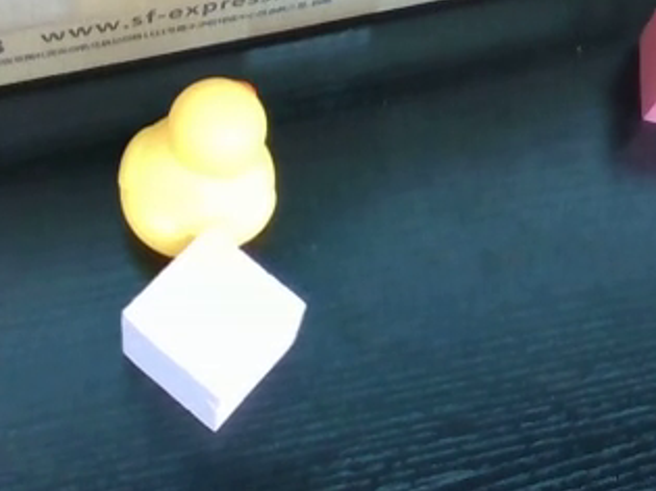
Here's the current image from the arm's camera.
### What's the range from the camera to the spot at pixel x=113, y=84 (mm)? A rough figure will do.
414

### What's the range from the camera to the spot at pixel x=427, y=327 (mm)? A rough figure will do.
394

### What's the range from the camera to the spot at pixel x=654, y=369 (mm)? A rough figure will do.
399

